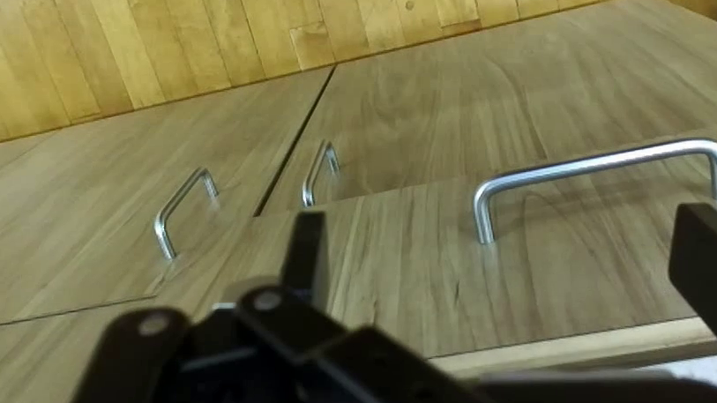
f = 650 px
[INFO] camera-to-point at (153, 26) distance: 40.4 inches
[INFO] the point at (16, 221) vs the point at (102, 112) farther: The point at (102, 112)
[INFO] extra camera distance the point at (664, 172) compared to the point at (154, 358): 10.4 inches
